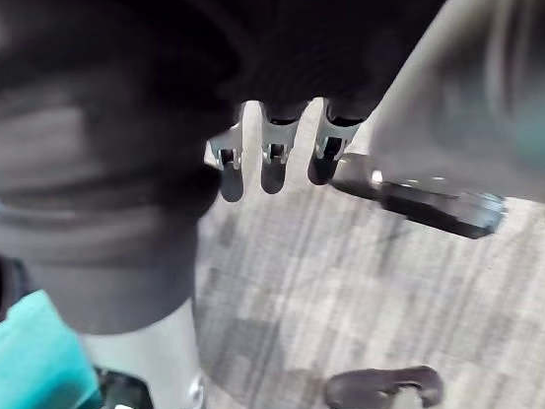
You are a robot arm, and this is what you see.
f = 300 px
Input: Which would the camera see as farther away: the spot at (526, 334) or the spot at (386, 67)? Answer in JSON.
Output: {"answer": "spot at (526, 334)"}
Input: how far the spot at (317, 86) from the spot at (528, 228)
Report lengths in cm. Answer in JSON.
Output: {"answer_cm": 61.8}
Input: Less than 19 centimeters from the camera: is that where the spot at (317, 86) is? Answer in JSON.
Output: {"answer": true}
Input: Estimate how far from the lens the spot at (528, 228) is. Report lengths in cm. Answer in JSON.
Output: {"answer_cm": 52.6}
Input: Farther one, the spot at (498, 406) or the spot at (236, 161)? Answer in JSON.
Output: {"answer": "spot at (498, 406)"}
Input: the camera and the spot at (295, 330) more than 30 centimeters apart? Answer in JSON.
Output: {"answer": true}
Input: The spot at (295, 330) is how far from the spot at (236, 161)? Report lengths in cm. Answer in JSON.
Output: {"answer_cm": 49.7}
